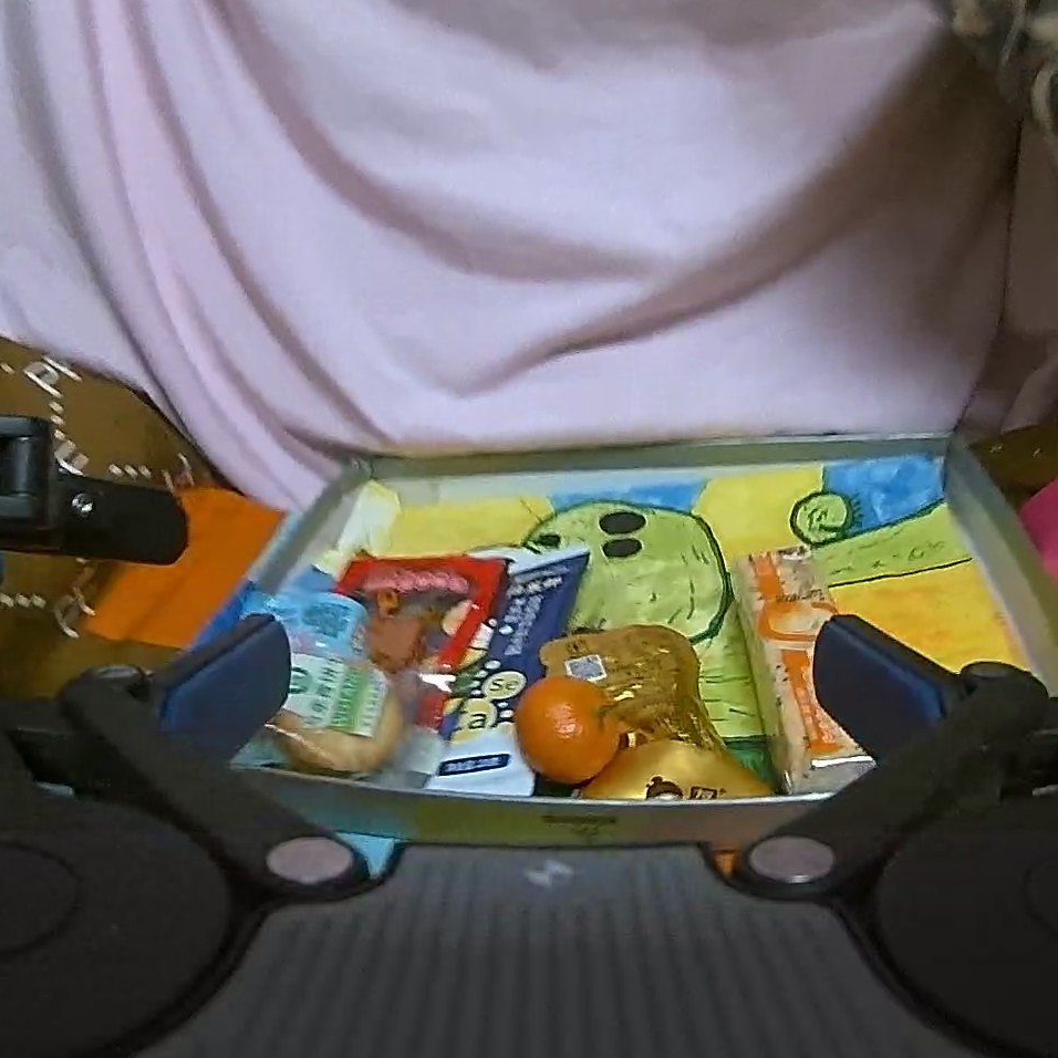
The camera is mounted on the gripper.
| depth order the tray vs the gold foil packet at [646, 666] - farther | The gold foil packet |
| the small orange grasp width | 34 millimetres |
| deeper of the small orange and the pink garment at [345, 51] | The pink garment |
